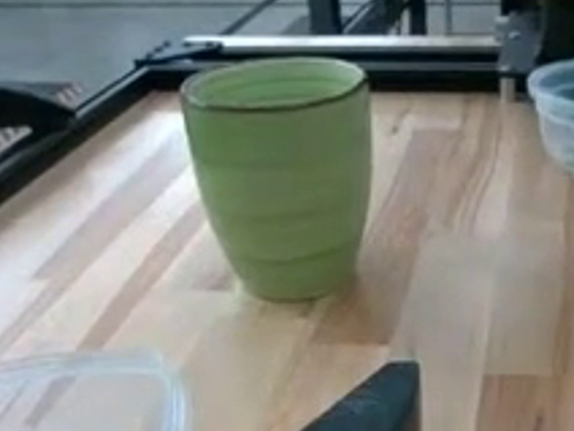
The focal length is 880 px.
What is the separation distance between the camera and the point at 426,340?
0.423 metres

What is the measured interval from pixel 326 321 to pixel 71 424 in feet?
0.419

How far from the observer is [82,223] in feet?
1.968

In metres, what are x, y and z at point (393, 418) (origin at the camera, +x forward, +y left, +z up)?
(0.087, -0.011, -0.020)

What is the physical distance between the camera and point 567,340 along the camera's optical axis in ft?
1.330

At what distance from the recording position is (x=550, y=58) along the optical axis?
0.695m

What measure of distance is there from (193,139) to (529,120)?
0.331 metres

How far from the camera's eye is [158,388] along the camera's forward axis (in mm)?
413

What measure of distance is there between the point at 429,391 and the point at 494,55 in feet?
1.574

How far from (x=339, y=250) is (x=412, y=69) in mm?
363

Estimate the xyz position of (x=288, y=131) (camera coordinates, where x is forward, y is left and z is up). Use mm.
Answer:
(425, -3, 39)

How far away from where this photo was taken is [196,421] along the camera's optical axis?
1.280 feet

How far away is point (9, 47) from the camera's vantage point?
4.155 m

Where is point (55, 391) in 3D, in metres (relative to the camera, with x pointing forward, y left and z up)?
(0.424, 0.102, -0.081)

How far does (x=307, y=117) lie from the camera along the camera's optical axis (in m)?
0.424

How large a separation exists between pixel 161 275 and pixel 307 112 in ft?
0.489

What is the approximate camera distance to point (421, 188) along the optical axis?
588mm
